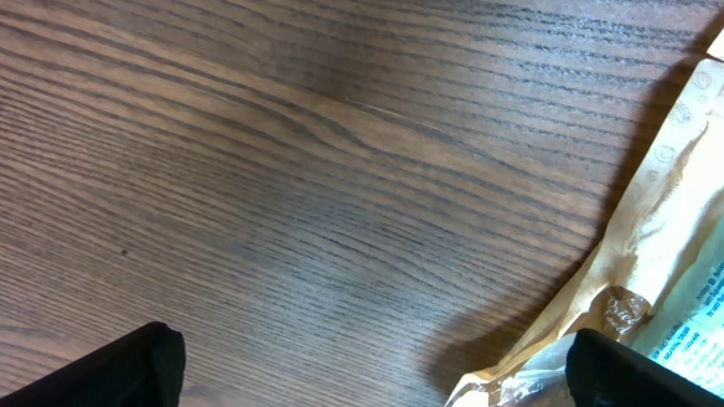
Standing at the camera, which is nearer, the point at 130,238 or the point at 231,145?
the point at 231,145

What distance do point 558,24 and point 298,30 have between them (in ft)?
0.290

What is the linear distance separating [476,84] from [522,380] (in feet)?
0.382

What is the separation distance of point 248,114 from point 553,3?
11.4cm

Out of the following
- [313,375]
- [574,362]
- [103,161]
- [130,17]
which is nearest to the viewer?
[574,362]

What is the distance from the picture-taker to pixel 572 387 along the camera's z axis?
9.3 cm

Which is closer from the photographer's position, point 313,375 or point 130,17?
point 130,17

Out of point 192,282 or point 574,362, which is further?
point 192,282

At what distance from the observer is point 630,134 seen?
0.138 metres

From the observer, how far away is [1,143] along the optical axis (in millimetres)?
179

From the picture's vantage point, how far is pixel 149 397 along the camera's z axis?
8.7cm

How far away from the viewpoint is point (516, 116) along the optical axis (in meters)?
0.142

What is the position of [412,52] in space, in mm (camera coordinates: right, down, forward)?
(18, -53, 140)

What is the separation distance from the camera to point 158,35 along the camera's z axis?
0.152 meters

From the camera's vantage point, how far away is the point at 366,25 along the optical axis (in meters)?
0.140

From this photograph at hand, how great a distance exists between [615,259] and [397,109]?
0.097 m

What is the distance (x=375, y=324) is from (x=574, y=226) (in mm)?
93

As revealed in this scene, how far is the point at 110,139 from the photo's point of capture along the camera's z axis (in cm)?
17.0

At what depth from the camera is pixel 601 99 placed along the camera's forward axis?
136 millimetres

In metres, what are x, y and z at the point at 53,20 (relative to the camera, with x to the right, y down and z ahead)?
(-0.118, -0.070, 0.156)

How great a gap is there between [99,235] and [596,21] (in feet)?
0.721

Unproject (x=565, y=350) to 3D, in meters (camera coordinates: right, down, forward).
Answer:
(0.078, 0.056, 0.152)

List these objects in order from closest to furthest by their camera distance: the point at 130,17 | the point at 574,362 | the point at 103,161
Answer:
the point at 574,362 < the point at 130,17 < the point at 103,161
